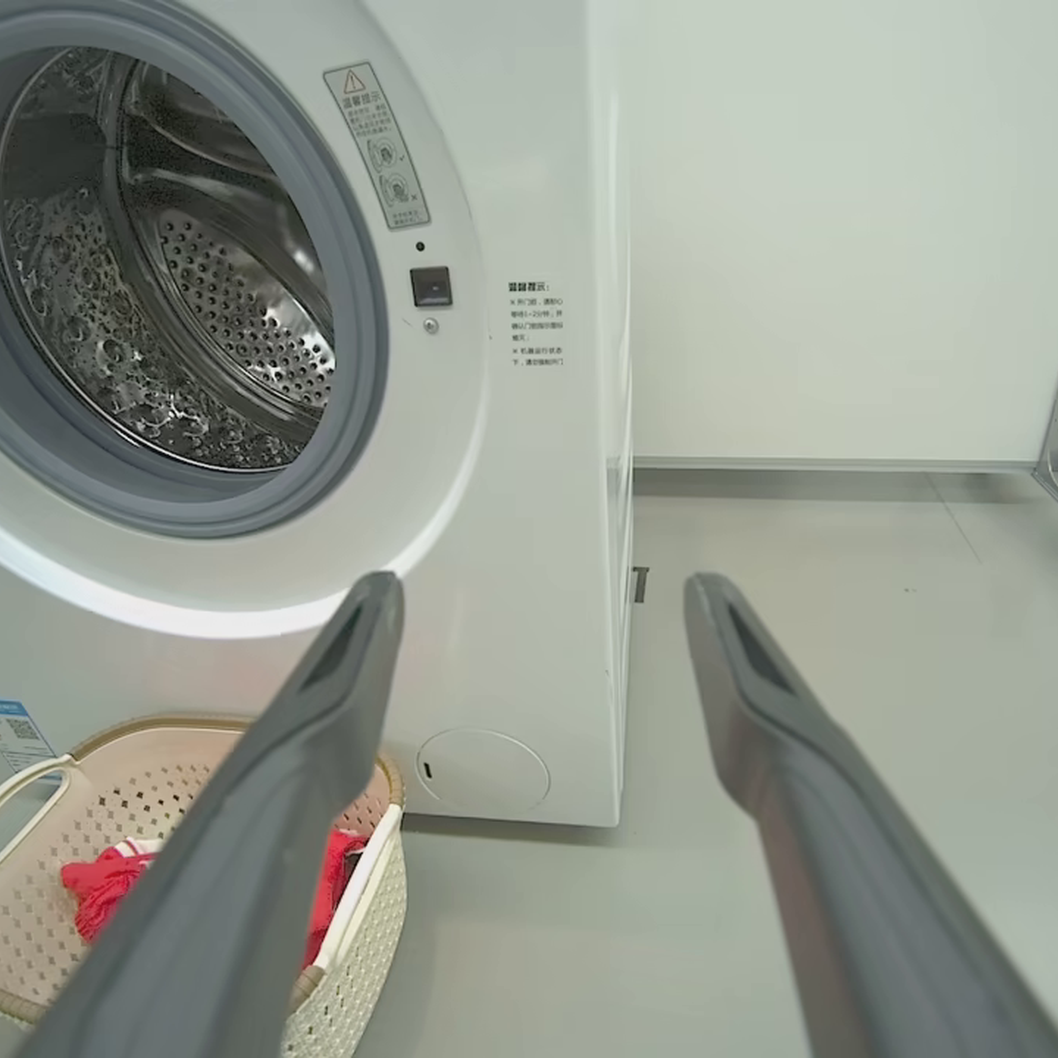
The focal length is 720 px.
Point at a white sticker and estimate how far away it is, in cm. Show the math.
Position in the image: (538, 318)
Endpoints: (535, 281), (535, 366)
Apparent size = 366 - 281 = 85 px
Physical size ≈ 4.4 cm
Distance from the camera = focal length * physical size / apparent size = 720 * 4.4 / 85 = 37.3 cm
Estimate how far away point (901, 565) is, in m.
0.937
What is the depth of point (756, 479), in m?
1.175
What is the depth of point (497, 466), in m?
0.437
